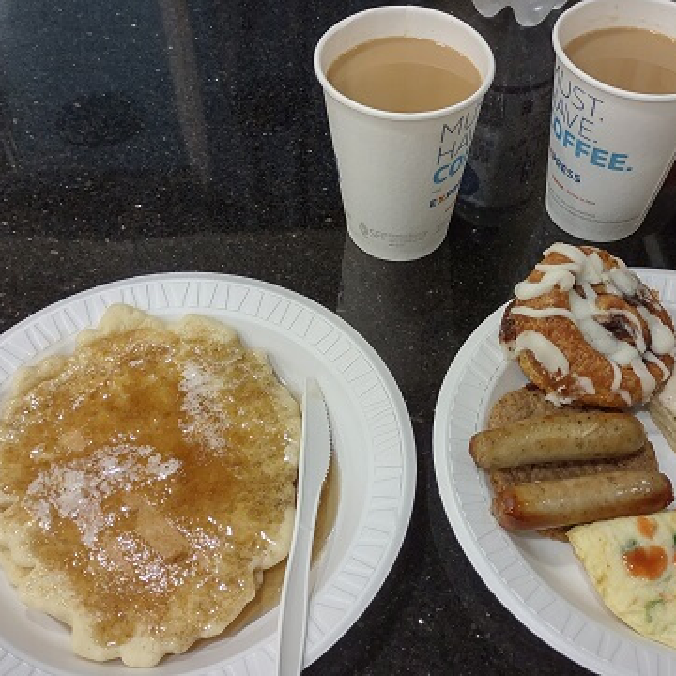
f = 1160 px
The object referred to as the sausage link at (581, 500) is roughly 8 cm long.
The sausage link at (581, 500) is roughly 2 cm across.
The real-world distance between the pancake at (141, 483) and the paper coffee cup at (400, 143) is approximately 19 cm.
